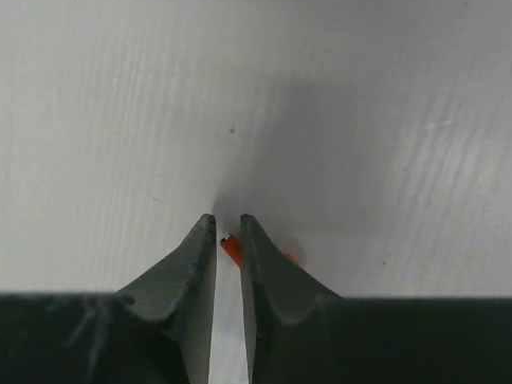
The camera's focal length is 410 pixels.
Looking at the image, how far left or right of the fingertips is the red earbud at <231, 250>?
Right: 1 millimetre.
